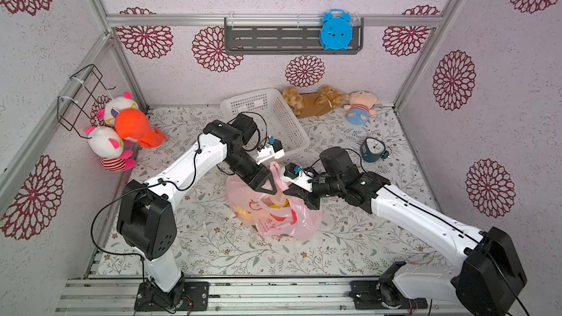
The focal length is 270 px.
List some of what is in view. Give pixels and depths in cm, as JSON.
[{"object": "blue alarm clock", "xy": [336, 27], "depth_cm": 91.7}, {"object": "brown teddy bear", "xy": [323, 102], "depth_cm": 109.1}, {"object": "red plush toy", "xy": [136, 125], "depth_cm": 88.8}, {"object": "small doll blue outfit", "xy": [360, 106], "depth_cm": 114.2}, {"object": "aluminium base rail", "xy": [221, 297], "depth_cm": 76.8}, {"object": "black wire rack", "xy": [74, 105], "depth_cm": 76.4}]
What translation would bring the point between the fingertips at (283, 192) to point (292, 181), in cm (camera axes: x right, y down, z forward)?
1.4, -4.9, -9.7
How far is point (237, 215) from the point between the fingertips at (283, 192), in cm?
21.6
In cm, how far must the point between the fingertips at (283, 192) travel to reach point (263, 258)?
22.6
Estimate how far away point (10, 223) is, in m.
0.608
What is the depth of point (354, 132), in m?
1.148
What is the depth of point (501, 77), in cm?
75.3
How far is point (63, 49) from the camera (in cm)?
76.3
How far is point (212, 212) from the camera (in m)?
0.917
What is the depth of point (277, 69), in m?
1.142
